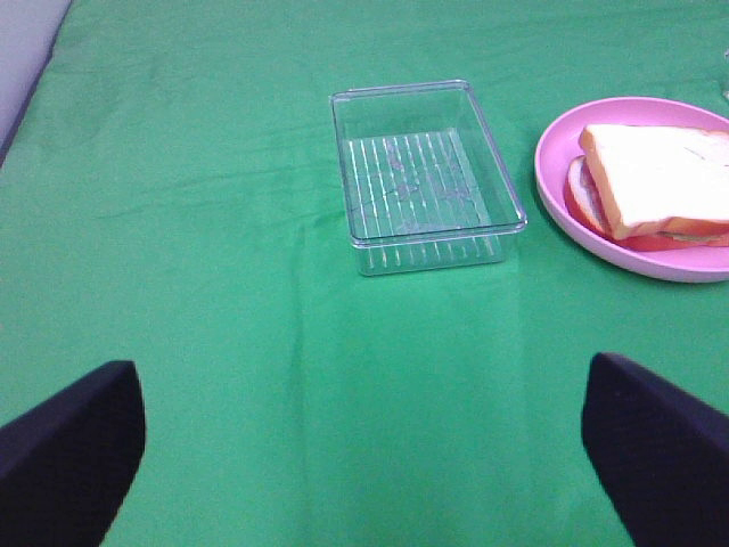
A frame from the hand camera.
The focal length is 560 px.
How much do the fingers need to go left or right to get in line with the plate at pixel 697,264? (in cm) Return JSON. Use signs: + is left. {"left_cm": -26.4}
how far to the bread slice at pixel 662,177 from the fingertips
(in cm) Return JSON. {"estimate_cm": 44.6}
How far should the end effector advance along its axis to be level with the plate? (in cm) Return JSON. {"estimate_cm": 30.1}
